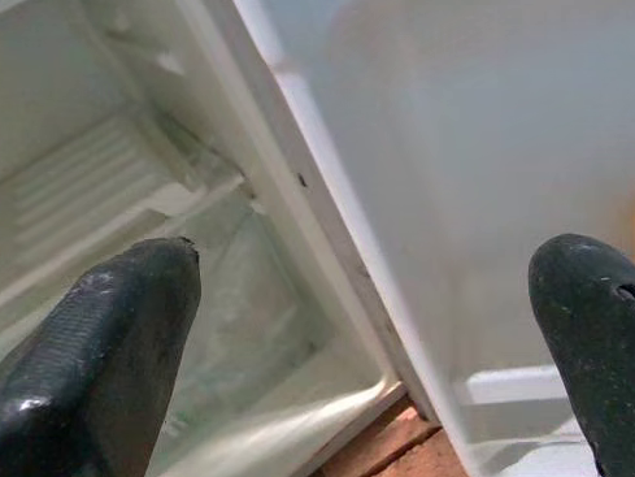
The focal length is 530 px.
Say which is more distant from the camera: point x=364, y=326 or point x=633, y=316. point x=364, y=326
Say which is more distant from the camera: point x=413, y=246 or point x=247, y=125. point x=247, y=125
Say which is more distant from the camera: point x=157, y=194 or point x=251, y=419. point x=251, y=419
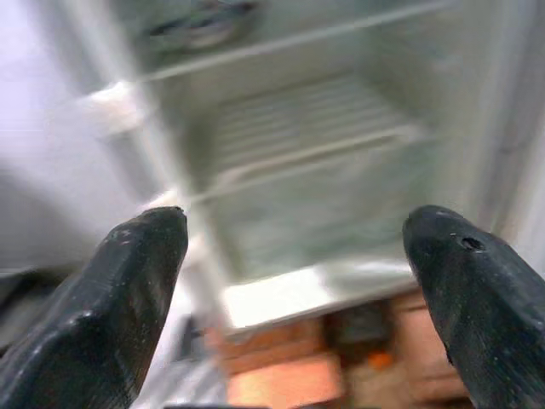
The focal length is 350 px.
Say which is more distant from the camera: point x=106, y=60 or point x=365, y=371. point x=365, y=371
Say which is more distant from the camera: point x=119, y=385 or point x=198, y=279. point x=198, y=279
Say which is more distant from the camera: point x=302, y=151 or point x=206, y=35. point x=302, y=151
